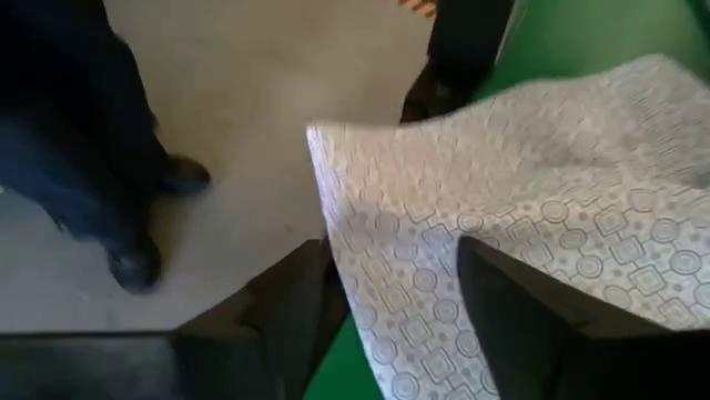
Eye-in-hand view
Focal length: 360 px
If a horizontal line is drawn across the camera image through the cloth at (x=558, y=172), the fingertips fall below it.
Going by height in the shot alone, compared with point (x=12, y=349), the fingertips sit higher.
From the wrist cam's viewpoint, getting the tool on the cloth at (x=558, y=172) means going up.
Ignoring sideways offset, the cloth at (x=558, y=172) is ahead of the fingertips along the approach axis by 2.0 cm.
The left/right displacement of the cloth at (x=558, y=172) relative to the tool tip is 5.8 cm right.
